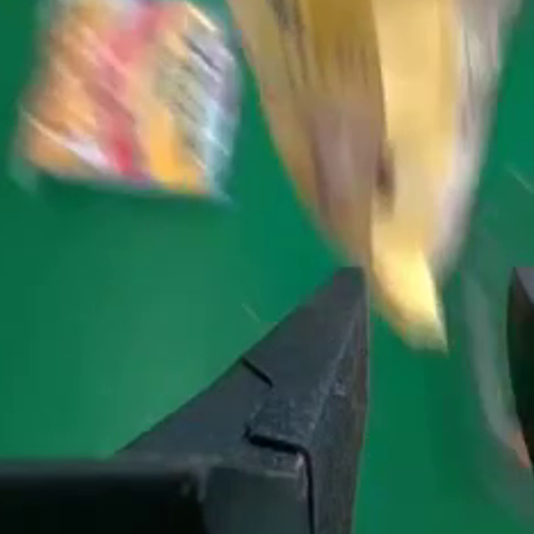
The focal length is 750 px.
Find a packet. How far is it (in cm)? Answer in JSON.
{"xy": [131, 101], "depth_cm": 44.2}
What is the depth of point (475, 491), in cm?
40.9
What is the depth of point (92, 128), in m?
0.431
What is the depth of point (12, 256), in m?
0.430
